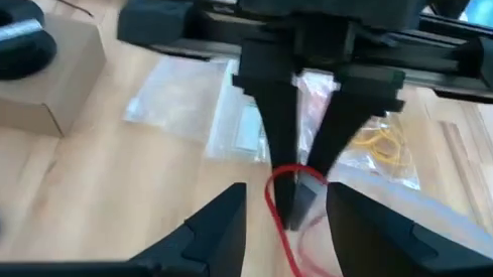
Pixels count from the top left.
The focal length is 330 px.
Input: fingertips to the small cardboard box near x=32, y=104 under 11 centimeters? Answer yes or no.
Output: No
